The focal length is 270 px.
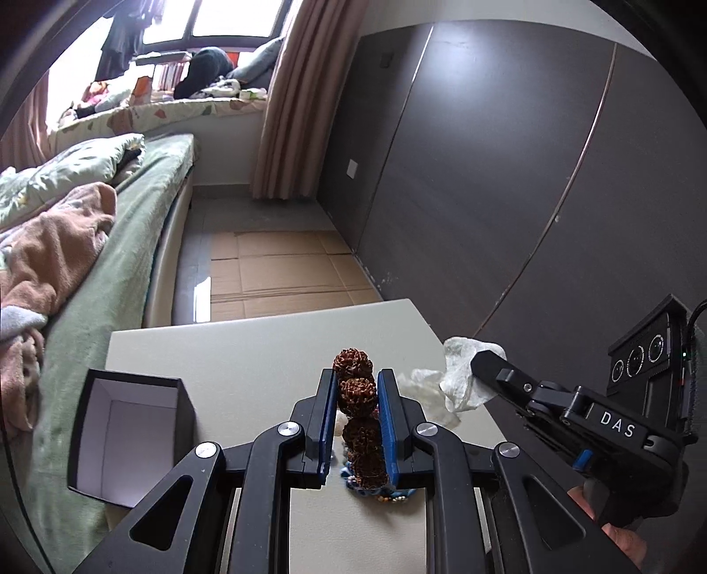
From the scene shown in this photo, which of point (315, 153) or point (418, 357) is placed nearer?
point (418, 357)

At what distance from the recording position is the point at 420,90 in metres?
0.749

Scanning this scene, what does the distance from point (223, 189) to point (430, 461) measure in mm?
1788

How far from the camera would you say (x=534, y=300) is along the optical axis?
54.5cm

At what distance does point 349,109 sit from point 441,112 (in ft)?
2.455

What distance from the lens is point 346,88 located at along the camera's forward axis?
119.7cm

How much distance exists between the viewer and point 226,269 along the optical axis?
1026mm

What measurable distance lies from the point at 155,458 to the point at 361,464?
0.197 m

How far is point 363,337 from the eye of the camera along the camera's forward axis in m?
0.349

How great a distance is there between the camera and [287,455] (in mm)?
70

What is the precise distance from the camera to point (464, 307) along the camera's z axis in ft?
2.464

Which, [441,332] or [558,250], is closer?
[558,250]

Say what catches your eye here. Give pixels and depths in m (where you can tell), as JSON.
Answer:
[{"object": "crumpled clear plastic bag", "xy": [460, 384]}, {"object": "open black box", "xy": [128, 437]}, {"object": "bed", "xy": [133, 212], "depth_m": 0.429}, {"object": "white table", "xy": [248, 349], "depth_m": 0.291}]

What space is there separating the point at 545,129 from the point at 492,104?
0.191 meters

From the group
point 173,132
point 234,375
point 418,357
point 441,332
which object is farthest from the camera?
point 173,132

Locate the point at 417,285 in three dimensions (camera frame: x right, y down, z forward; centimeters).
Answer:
(21.8, -7.6, 93.3)

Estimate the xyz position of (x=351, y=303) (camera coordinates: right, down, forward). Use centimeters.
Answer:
(-1.3, -1.5, 106.8)

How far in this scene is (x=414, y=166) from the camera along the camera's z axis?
33.96 inches
